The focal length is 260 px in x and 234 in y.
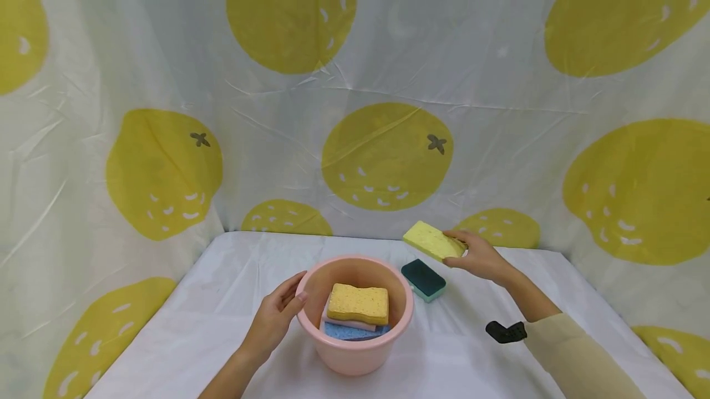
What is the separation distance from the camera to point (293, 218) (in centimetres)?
76.6

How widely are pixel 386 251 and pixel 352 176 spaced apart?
25.4 cm

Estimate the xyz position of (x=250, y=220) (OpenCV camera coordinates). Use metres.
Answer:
(-0.303, 0.073, 0.796)

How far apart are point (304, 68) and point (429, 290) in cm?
61.0

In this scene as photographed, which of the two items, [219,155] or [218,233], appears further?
[218,233]

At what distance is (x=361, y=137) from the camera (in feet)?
2.049

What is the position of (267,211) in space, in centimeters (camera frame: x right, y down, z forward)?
(-24.0, 4.2, 76.7)

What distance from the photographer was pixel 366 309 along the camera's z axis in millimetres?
456

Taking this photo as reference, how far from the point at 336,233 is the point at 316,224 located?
6.9 cm

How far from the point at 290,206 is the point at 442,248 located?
426mm

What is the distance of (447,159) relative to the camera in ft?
2.121

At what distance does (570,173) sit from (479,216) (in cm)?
23.6

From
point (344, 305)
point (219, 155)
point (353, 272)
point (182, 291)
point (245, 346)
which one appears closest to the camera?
point (245, 346)

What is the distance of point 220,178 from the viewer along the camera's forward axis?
723 millimetres

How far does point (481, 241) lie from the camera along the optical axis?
0.497m

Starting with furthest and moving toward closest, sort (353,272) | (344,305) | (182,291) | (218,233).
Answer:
(218,233), (182,291), (353,272), (344,305)

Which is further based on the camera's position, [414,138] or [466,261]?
[414,138]

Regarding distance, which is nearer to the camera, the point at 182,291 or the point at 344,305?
the point at 344,305

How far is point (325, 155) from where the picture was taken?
648mm

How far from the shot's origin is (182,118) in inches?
23.38

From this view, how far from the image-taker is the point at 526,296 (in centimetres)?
42.2

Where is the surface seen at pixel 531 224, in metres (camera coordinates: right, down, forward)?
(0.509, 0.079, 0.723)

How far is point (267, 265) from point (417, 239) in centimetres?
40.1
